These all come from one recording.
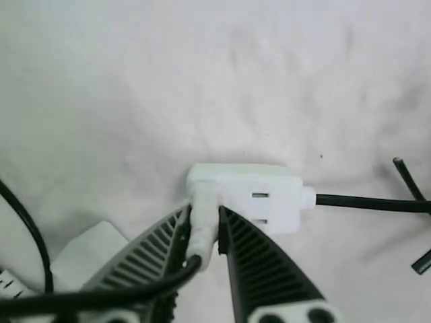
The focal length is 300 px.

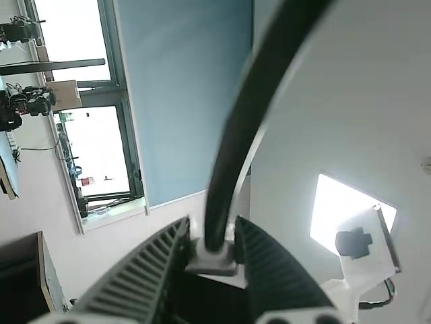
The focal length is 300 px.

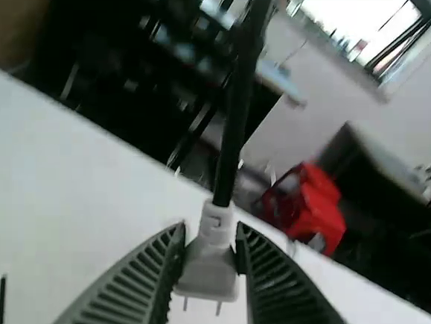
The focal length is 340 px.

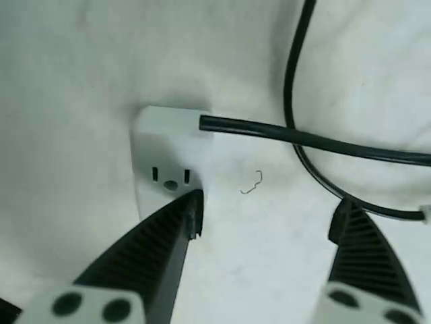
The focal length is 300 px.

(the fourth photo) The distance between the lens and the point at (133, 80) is 11 centimetres.
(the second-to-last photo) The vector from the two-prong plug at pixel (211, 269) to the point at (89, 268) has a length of 19 centimetres.
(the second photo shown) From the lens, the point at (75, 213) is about 206 centimetres away.
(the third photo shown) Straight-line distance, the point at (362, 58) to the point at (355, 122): 39 centimetres.
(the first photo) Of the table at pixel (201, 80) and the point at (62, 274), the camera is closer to the table at pixel (201, 80).
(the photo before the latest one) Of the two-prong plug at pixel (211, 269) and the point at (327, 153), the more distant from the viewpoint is the point at (327, 153).
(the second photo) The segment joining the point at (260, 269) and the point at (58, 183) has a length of 211 centimetres.
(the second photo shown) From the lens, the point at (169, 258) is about 10 centimetres away.
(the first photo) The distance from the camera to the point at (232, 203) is 14 centimetres.
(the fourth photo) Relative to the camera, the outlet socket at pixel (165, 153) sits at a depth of 12 centimetres.
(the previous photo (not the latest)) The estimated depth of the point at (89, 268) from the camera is 26 centimetres.
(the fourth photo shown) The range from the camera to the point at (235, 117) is 12 centimetres.
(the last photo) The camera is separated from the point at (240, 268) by 17 centimetres.
